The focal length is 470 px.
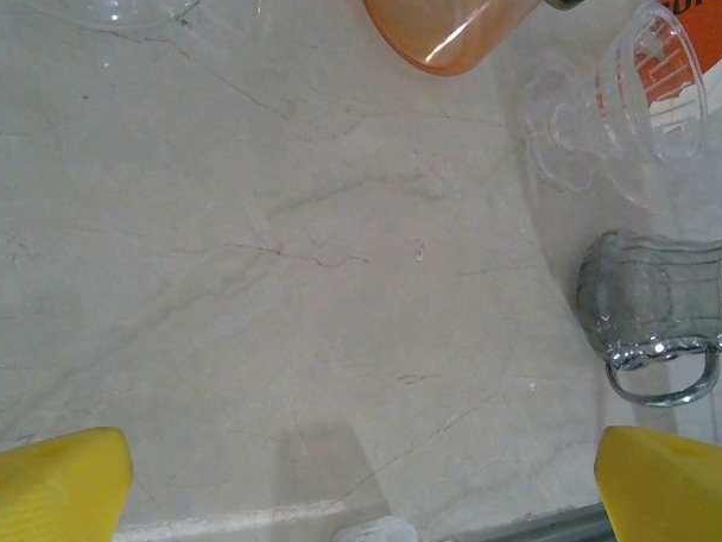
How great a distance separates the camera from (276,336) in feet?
0.71

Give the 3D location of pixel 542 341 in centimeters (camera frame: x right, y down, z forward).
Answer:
(12.8, 5.0, 32.8)

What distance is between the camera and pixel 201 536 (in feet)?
0.62

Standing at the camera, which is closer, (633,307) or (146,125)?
(146,125)

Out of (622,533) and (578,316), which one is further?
(578,316)

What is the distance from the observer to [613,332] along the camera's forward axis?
33.2cm

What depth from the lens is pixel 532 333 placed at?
1.059 ft

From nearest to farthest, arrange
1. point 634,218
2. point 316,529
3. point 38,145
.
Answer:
point 38,145 → point 316,529 → point 634,218

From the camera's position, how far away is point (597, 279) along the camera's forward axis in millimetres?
342

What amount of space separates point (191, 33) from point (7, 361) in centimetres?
15.3

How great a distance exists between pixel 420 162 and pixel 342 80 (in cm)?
6.5

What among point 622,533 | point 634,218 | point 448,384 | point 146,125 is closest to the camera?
point 622,533

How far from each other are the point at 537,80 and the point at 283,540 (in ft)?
1.14

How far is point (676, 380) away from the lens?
43.6 cm

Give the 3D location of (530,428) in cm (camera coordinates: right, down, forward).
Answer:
(11.4, 10.7, 31.3)

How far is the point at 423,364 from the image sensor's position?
265mm

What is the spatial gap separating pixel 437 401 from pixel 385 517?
6.8cm

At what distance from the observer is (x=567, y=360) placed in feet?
1.12

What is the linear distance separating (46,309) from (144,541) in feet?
0.32

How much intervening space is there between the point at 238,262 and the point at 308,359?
5.7 cm

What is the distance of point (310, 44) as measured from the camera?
0.24m

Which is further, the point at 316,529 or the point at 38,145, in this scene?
the point at 316,529

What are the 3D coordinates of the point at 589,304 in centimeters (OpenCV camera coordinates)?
(16.9, 2.5, 34.4)
